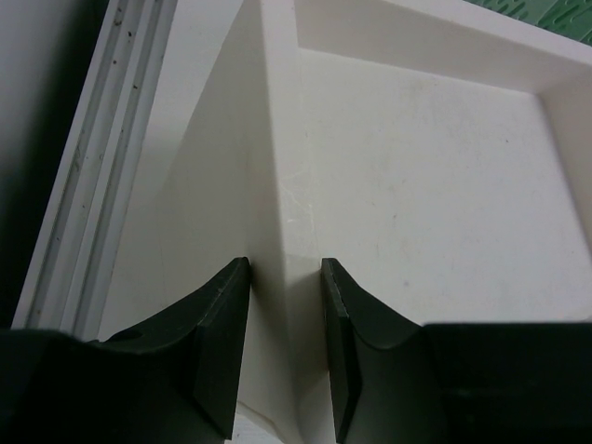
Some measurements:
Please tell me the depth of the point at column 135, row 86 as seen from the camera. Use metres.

0.409

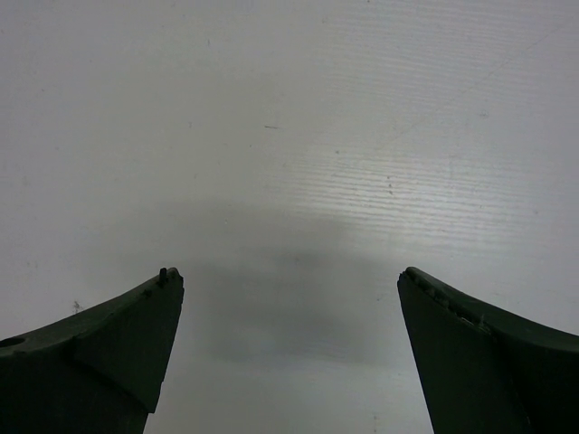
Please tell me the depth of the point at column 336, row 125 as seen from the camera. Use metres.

0.254

